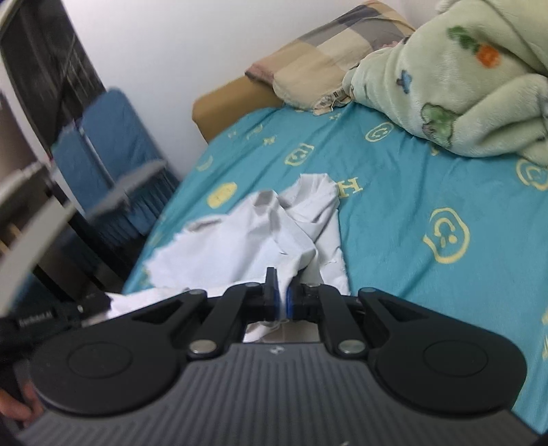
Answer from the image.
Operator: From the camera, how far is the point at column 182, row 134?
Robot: About 48.5 inches
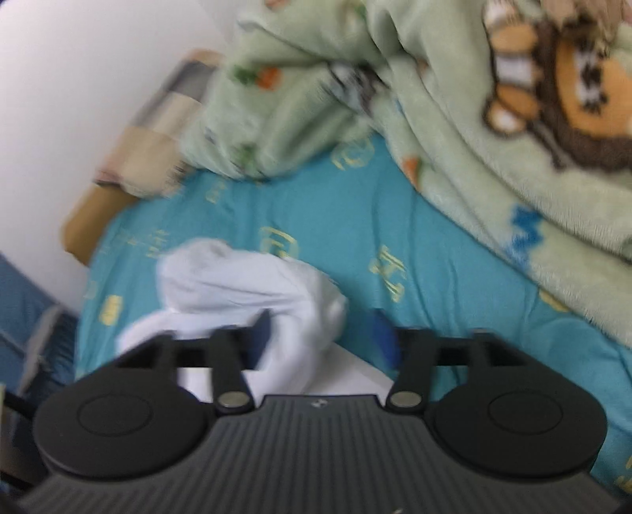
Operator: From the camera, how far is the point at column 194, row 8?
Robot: About 35.2 inches
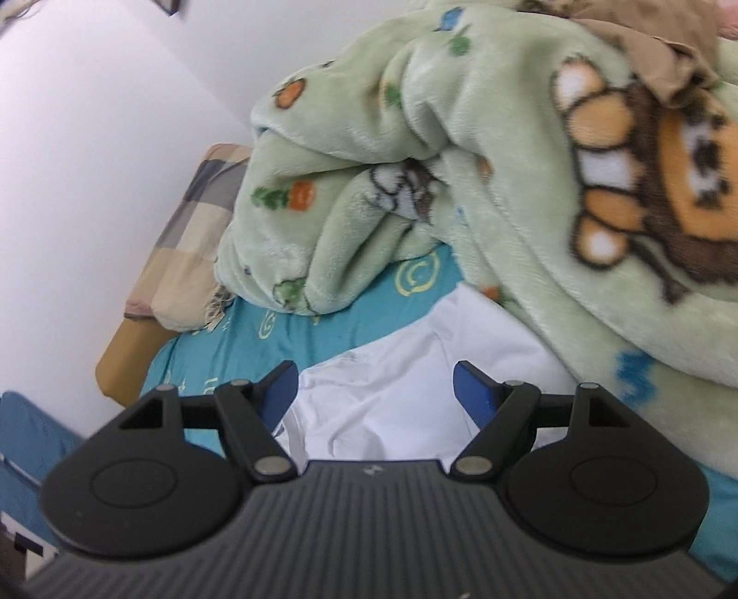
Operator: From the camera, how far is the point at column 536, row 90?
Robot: About 7.1 inches
